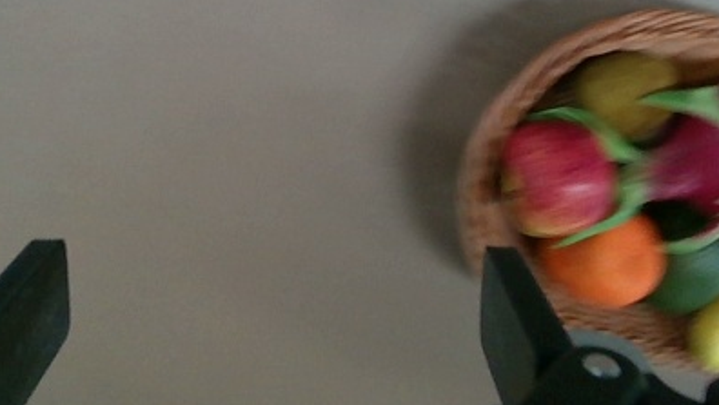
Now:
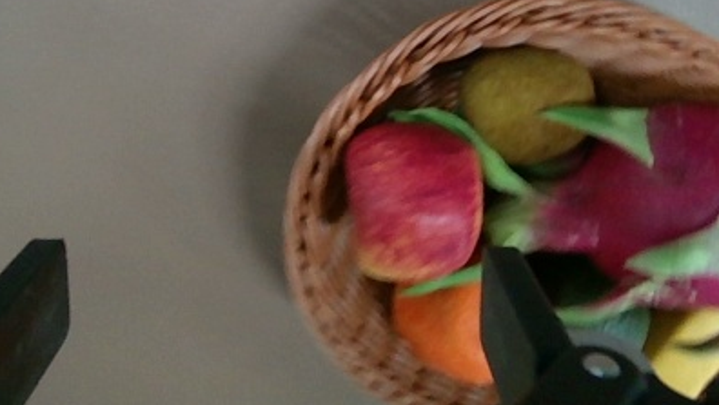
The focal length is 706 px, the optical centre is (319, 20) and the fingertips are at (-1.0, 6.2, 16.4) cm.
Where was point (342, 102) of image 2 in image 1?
[495, 112]
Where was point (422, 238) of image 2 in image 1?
[571, 202]
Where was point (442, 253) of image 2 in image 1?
[586, 211]
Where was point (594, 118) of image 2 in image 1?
[679, 98]
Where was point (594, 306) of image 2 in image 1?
[698, 235]
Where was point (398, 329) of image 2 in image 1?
[552, 274]
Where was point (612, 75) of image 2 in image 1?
[684, 62]
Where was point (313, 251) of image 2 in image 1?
[481, 225]
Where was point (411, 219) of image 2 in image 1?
[562, 189]
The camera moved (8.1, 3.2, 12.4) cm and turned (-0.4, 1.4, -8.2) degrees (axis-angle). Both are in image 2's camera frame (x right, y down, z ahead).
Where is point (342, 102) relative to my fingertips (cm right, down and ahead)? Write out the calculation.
Same point in image 1: (495, 112)
Lens distortion: small
Without the rotation = (495, 112) rotated by (0.4, -1.4, 8.2) degrees = (462, 129)
Parallax in x = 462 - 342 = 120 px
Pixels from centre = 462 - 319 = 143 px
Depth = (focal length × move right - pixels from centre × move ahead) / parallax = (706 × 8.1 - 143 × 12.4) / 120 = (5718.6 - 1773.2) / 120 = 3945.4 / 120 = 32.9 cm
Right of the camera = (x - centre x) × depth / focal length = (342 - 319) × 32.9 / 706 = 1.1 cm
Down from the camera = (y - centre y) × depth / focal length = (102 - 20) × 32.9 / 706 = 3.8 cm
From the fingertips = (right, down, depth) - fingertips = (1.1, 3.8, 32.9) - (-1.0, 6.2, 16.4) = (2.1, -2.4, 16.5) cm
Is that point where the fingertips would close? no
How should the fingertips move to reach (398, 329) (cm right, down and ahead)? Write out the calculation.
Same point in image 1: (552, 274)
Lens distortion: small
Without the rotation = (552, 274) rotated by (0.4, -1.4, 8.2) degrees = (495, 296)
Parallax in x = 495 - 398 = 97 px
Pixels from centre = 495 - 319 = 176 px
Depth = (focal length × move right - pixels from centre × move ahead) / parallax = (706 × 8.1 - 176 × 12.4) / 97 = (5718.6 - 2182.4) / 97 = 3536.2 / 97 = 36.5 cm
Right of the camera = (x - centre x) × depth / focal length = (398 - 319) × 36.5 / 706 = 4.1 cm
Down from the camera = (y - centre y) × depth / focal length = (329 - 20) × 36.5 / 706 = 16.0 cm
From the fingertips = (right, down, depth) - fingertips = (4.1, 16.0, 36.5) - (-1.0, 6.2, 16.4) = (5.1, 9.8, 20.1) cm
Is that point where the fingertips would close? no
